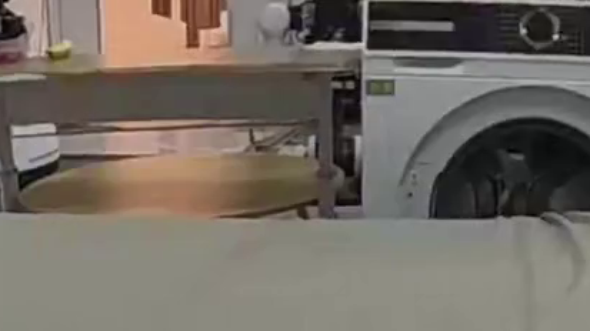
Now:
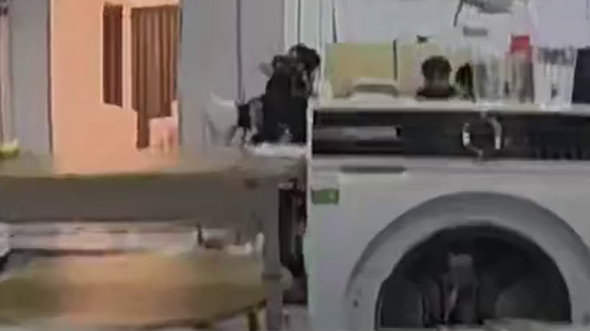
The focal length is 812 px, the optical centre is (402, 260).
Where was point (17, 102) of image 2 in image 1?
[66, 11]
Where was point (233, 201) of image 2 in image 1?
[286, 100]
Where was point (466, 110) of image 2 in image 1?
[523, 4]
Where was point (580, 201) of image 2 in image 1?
out of view
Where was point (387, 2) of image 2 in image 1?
out of view
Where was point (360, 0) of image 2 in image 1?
out of view
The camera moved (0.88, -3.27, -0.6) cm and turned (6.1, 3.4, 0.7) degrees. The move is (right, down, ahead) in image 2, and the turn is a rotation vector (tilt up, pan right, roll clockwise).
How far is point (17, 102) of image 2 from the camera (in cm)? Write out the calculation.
Match in image 1: (66, 11)
Lens distortion: too large to triangulate
Estimated depth: about 616.0 cm
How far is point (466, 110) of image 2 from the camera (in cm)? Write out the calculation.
Match in image 1: (523, 4)
Lens distortion: too large to triangulate
Estimated depth: about 134.1 cm
